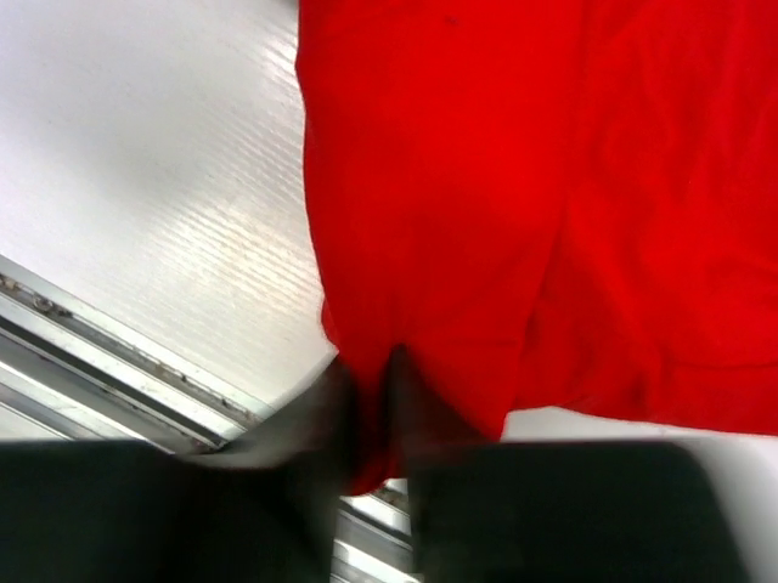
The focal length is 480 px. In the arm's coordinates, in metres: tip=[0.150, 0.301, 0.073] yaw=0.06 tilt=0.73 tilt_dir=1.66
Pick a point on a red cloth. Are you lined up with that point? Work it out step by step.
Red cloth: pixel (541, 176)
Spot straight below the gripper: (375, 354)
Offset right in the image ≈ 0.059 m
Offset up in the image ≈ 0.058 m
Image right, in the arm's axes = (cos(yaw), sin(yaw)) = (cos(0.06), sin(0.06)) = (0.998, 0.060)
Image up, in the arm's axes = (-sin(yaw), cos(yaw)) = (-0.060, 0.998)
Move = offset right × image right + offset up × image up = 0.059 × (0.998, 0.060) + 0.058 × (-0.060, 0.998) = (0.055, 0.061) m
New position = tip + move = (0.150, 0.301) + (0.055, 0.061) = (0.205, 0.362) m
Length of the move = √(0.055² + 0.061²) = 0.082 m
Lined up (within 0.02 m)? 0.082 ≥ 0.02, so no
